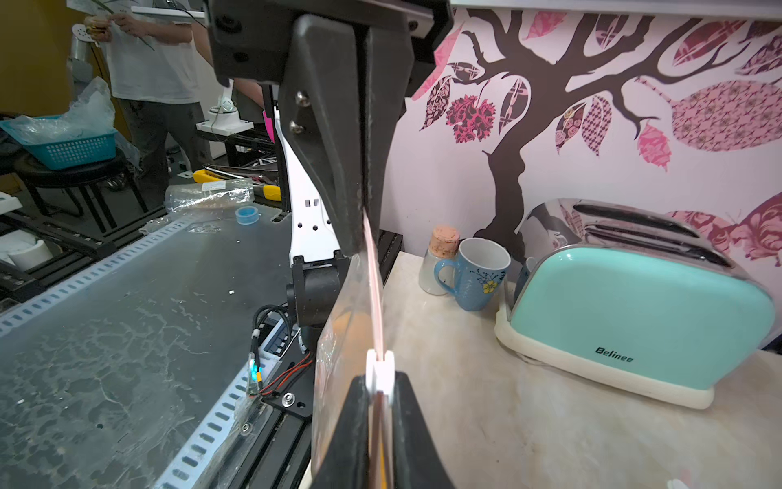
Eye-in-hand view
Query: From the camera's view, which side of the gripper, right or left, is the same side the toaster is on?
Result: right
Query: Suppose the gripper grabbed at its current spot and missed the toaster; from the camera's view, was the toaster to the right or left of the miss?
Result: right
